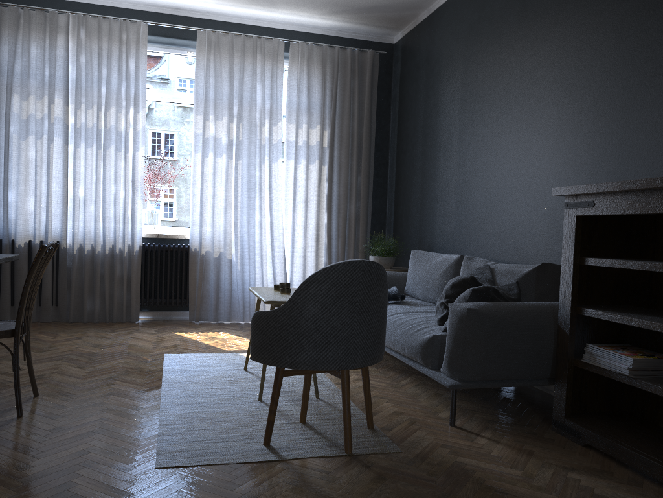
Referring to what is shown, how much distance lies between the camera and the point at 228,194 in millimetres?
5531

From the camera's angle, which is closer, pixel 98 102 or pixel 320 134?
pixel 98 102

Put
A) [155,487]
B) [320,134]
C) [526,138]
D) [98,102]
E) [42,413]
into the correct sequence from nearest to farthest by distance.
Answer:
[155,487] → [42,413] → [526,138] → [98,102] → [320,134]

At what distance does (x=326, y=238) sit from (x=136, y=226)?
184 centimetres

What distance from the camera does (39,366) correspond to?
11.9 ft

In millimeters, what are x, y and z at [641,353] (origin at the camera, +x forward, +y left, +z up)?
(2461, -1331, -409)

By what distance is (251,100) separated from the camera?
5.56 meters

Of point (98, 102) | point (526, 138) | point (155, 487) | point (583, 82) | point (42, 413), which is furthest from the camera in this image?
point (98, 102)

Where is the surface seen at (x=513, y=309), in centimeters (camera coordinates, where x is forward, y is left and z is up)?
(280, -89, -25)

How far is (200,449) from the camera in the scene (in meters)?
2.36

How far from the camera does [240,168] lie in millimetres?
5552

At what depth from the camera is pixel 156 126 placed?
5.74 meters

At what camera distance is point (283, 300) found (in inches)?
120

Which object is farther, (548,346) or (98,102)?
(98,102)

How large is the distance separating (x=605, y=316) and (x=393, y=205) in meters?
3.64

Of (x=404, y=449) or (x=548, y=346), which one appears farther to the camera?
(x=548, y=346)

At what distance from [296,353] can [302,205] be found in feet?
11.7

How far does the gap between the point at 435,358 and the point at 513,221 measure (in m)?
1.38

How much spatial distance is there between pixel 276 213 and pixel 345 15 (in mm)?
2008

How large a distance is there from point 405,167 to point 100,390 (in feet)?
12.0

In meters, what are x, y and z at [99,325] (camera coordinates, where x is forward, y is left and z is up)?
(5.18, 2.09, -0.60)

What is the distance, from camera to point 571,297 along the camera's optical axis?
8.77 ft

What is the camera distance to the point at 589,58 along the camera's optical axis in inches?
126
